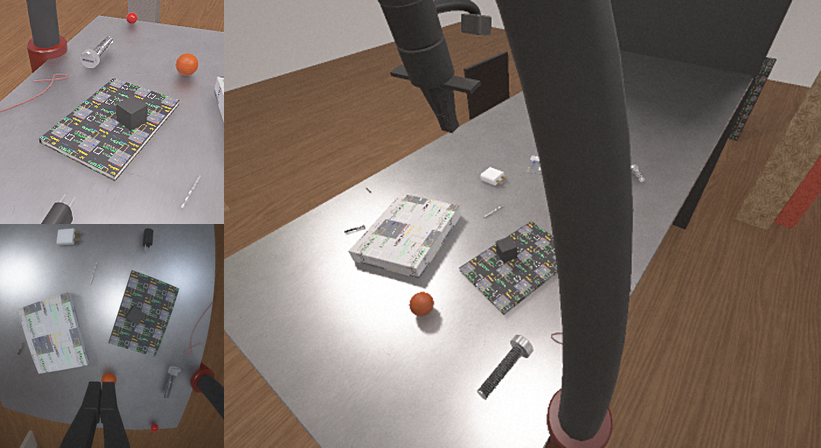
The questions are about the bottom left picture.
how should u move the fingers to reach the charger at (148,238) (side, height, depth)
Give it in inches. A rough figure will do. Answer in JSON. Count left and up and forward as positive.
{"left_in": -4, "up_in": 7, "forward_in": 12}

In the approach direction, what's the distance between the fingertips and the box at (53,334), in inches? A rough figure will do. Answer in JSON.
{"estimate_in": 10}

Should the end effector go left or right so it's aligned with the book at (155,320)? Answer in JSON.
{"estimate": "right"}

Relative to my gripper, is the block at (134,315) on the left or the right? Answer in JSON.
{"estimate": "right"}

